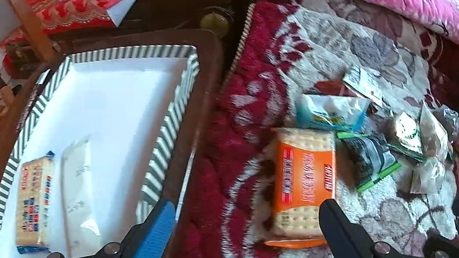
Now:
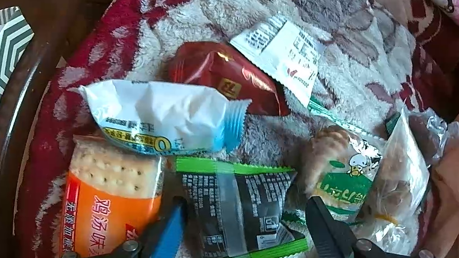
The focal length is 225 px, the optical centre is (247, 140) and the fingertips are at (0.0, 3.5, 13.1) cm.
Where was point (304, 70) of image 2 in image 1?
[376, 92]
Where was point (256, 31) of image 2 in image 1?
[351, 74]
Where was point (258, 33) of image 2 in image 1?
[352, 75]
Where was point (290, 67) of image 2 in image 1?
[371, 91]
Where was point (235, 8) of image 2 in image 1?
[329, 62]
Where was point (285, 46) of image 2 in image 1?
[365, 81]
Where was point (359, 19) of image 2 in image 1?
[391, 58]
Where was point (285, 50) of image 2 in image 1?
[366, 82]
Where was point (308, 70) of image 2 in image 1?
[378, 91]
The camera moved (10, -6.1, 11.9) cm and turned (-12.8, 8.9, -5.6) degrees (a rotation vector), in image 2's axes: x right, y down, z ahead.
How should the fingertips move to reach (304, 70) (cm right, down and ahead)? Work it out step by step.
In image 1: (376, 92)
Lens distortion: too large to triangulate
Depth ≈ 14.3 cm
Right of the camera ≈ 3.8 cm
Down from the camera ≈ -4.7 cm
From the fingertips = (right, down, depth) - fingertips = (3.8, -4.7, 14.3) - (0.0, 3.5, 13.1) = (3.8, -8.2, 1.2) cm
Between the fingers? no
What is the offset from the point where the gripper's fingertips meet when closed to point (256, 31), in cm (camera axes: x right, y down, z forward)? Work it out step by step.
In image 1: (351, 74)
Lens distortion: too large to triangulate
Depth ≈ 13.6 cm
Right of the camera ≈ 0.6 cm
Down from the camera ≈ -7.2 cm
From the fingertips = (right, down, depth) - fingertips = (0.6, -7.2, 13.6) - (0.0, 3.5, 13.1) = (0.6, -10.7, 0.5) cm
Between the fingers? no
